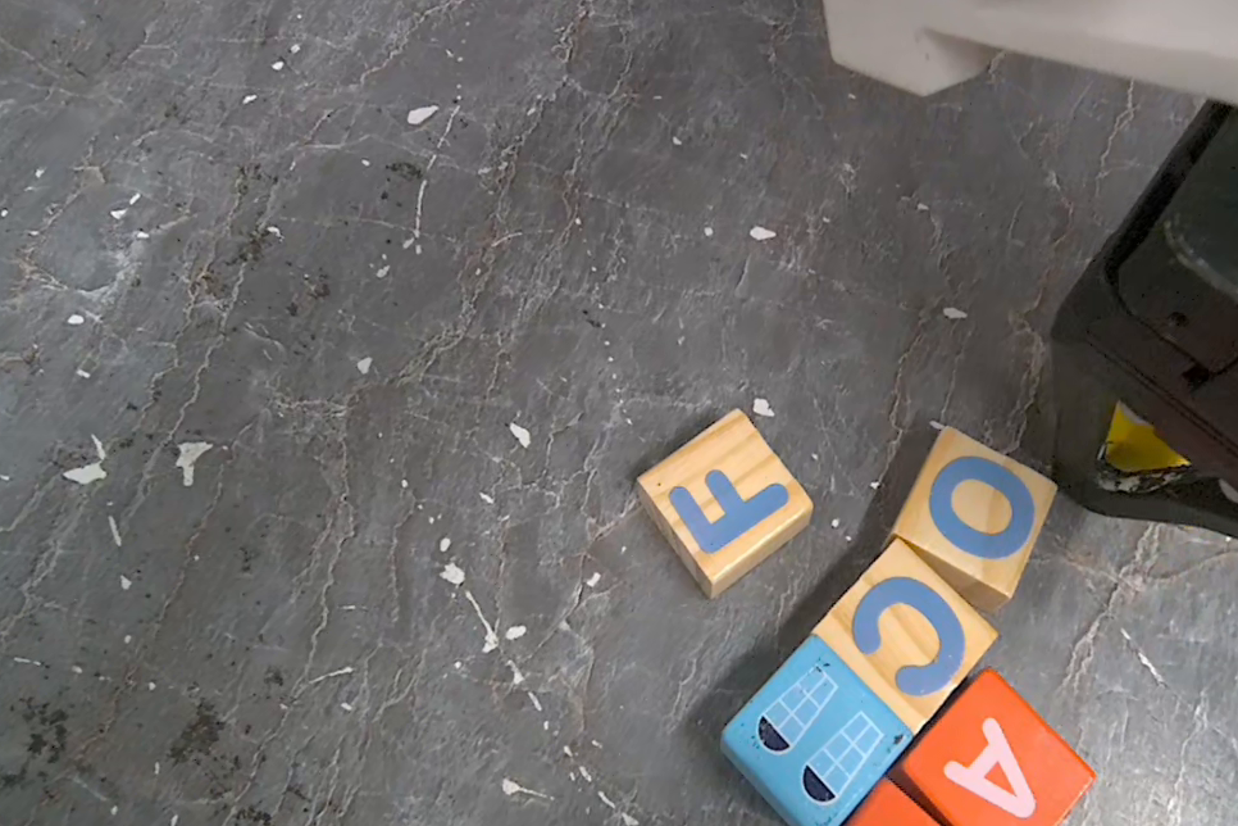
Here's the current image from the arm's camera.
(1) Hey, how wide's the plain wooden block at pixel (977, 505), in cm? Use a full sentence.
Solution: The true width of the plain wooden block at pixel (977, 505) is 3.0 centimeters.
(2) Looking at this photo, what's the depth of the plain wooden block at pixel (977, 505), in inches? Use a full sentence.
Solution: In camera coordinates, the plain wooden block at pixel (977, 505) has a depth of 7.8 inches.
